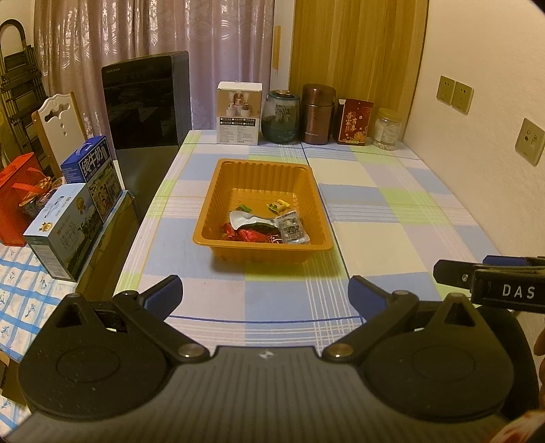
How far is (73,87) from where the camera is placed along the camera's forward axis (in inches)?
53.12

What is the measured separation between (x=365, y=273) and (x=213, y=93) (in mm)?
1592

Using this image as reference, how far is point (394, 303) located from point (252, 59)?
171.0cm

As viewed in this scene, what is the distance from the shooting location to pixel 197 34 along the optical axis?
1286 millimetres

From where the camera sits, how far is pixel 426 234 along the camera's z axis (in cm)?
50.2

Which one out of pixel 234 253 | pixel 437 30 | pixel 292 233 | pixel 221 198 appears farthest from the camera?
pixel 437 30

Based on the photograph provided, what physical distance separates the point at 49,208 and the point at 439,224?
44.72 inches

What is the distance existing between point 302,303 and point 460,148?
2.274 feet

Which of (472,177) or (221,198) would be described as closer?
(221,198)

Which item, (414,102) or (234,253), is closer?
(234,253)

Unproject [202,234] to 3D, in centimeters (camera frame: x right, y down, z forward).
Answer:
(-9.7, 2.9, 38.6)

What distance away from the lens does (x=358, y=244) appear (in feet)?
1.564

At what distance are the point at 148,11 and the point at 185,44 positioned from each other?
1.244ft

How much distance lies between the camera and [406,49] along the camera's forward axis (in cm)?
68.5

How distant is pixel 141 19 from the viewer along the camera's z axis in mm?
1116

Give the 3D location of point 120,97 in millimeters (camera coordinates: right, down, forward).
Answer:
(-575, -469, 817)

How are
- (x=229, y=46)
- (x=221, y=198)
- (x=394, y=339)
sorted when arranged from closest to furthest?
1. (x=394, y=339)
2. (x=221, y=198)
3. (x=229, y=46)

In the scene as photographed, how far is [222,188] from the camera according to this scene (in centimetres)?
53.3

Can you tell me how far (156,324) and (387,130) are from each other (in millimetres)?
935

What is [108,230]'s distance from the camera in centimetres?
87.2

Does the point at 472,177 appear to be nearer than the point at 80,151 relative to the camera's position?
Yes

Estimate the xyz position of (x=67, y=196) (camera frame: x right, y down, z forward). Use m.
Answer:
(-0.648, -0.063, 0.652)

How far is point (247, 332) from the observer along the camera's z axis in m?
0.329
